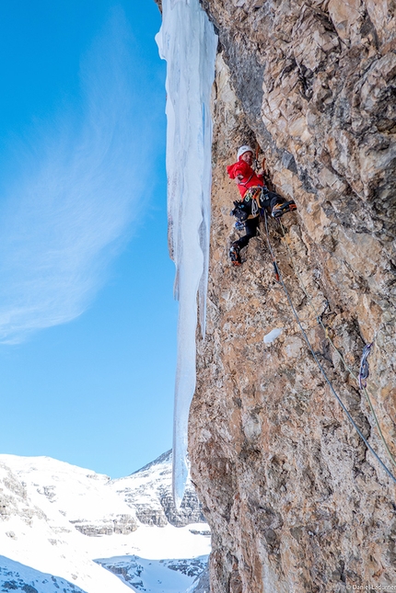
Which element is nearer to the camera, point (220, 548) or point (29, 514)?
point (220, 548)

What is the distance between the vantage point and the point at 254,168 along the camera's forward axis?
6152mm

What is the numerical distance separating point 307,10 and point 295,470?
521cm

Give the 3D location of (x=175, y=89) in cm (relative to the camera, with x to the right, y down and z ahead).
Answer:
(-38, -349, 693)

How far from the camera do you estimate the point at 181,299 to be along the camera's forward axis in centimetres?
617

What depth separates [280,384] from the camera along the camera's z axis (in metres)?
5.45

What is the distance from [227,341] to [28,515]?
166 feet

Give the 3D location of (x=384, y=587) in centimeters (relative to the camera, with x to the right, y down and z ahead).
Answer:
(181, 284, 399)

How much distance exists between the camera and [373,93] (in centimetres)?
330

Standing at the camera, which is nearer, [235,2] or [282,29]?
[282,29]

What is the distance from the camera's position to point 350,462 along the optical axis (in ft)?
14.6

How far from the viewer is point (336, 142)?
3.76 meters

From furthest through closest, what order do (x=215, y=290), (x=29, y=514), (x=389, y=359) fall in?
1. (x=29, y=514)
2. (x=215, y=290)
3. (x=389, y=359)

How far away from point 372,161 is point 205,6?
4761 mm

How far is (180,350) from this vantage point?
6.00m

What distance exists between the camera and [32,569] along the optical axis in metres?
33.4

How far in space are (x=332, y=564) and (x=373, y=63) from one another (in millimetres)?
5110

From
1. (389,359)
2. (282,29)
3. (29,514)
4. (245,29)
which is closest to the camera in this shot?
(389,359)

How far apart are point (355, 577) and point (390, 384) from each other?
2.27 m

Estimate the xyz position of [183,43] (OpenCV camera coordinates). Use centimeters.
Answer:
(-24, -420, 682)

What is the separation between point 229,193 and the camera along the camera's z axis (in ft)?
22.1

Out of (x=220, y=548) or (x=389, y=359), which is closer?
(x=389, y=359)

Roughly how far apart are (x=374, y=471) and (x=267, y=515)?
1991 millimetres
